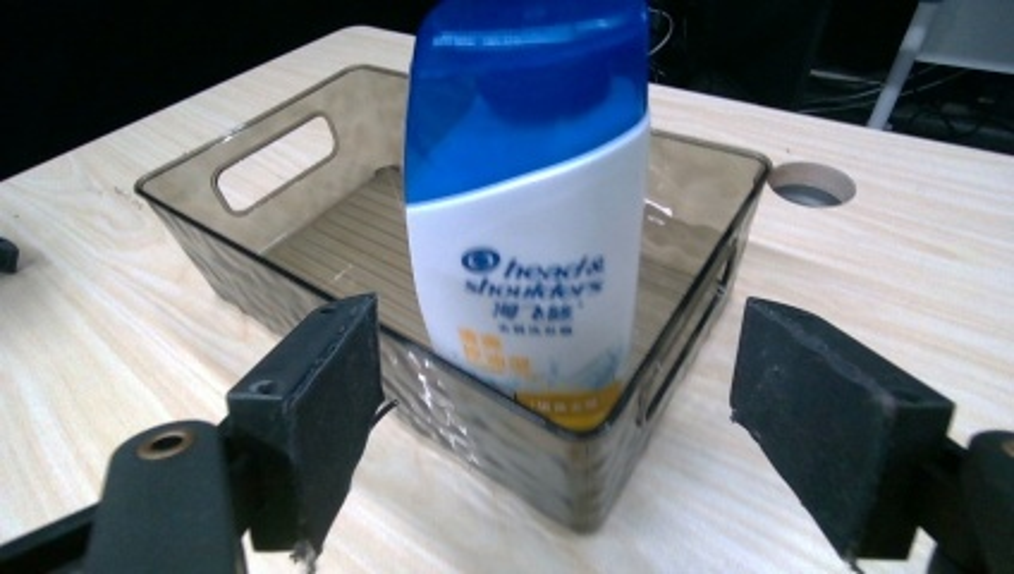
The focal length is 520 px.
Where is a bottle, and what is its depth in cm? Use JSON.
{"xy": [527, 125], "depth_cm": 9.9}
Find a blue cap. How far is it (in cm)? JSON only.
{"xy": [529, 65], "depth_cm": 9.4}
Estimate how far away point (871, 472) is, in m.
0.066
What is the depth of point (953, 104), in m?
1.434
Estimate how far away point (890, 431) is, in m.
0.064
